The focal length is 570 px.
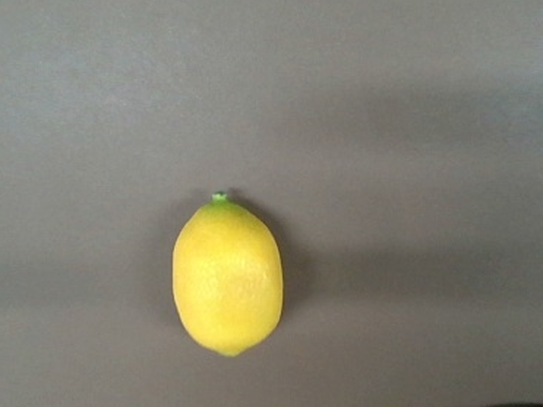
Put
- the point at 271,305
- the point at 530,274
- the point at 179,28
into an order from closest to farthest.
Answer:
1. the point at 271,305
2. the point at 179,28
3. the point at 530,274

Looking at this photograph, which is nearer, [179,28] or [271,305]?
[271,305]

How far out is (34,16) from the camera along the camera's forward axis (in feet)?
1.088

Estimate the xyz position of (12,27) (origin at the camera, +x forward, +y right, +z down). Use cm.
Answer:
(33.3, -14.7, -9.9)

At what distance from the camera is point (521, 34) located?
331mm

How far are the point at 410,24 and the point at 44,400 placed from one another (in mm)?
333

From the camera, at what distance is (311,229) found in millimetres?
351

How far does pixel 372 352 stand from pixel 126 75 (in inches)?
9.04

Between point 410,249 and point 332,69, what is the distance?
0.390ft

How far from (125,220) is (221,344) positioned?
10.1 cm

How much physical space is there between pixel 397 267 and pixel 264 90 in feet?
0.446

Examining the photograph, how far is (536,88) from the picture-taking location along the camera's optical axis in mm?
336

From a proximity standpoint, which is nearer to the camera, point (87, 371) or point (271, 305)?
point (271, 305)

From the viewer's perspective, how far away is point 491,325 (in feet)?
1.186

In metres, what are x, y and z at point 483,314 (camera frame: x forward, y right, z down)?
(0.360, 0.138, 0.072)

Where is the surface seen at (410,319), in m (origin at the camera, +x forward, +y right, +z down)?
(0.361, 0.090, 0.076)

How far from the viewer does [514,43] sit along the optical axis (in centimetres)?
33.2

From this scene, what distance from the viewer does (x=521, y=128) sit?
34.0cm

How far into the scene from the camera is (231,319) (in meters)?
0.302

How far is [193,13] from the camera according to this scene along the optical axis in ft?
1.085

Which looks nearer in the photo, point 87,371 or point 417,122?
point 417,122

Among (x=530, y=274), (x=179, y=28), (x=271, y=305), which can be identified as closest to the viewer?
(x=271, y=305)

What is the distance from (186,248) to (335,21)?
6.02 inches
